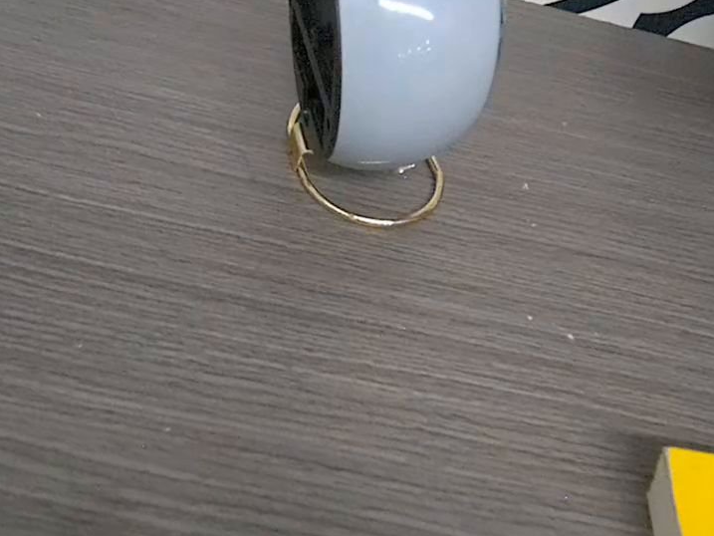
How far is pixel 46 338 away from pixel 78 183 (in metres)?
0.06

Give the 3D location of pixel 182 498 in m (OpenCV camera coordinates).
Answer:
(-0.046, 0.057, 0.170)

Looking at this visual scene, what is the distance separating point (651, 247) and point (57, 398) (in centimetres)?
23.0

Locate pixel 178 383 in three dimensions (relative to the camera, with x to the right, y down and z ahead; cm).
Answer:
(-5.3, 3.2, 19.2)

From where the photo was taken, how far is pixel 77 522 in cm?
16.0

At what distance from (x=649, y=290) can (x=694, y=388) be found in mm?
41

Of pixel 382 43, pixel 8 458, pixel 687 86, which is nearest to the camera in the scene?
pixel 8 458

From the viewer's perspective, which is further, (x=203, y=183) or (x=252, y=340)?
(x=203, y=183)

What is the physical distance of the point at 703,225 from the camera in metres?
0.30

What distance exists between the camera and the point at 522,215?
27.5cm

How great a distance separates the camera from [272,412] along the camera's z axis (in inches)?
7.60

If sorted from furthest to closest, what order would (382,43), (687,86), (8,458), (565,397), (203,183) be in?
(687,86), (203,183), (565,397), (382,43), (8,458)

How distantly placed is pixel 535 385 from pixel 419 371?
0.04 meters

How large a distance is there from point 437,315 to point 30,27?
0.689 feet

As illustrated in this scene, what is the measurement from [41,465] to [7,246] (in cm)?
7.5

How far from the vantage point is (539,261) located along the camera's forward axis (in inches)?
10.24

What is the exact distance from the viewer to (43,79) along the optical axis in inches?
10.41

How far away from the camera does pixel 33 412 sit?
176 mm

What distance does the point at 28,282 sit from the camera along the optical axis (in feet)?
0.66

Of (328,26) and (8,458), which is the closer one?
(8,458)

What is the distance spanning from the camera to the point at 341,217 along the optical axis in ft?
0.82

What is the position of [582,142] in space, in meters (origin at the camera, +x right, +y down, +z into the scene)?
(0.102, -0.053, 0.318)

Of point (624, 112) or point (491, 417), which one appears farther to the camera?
point (624, 112)
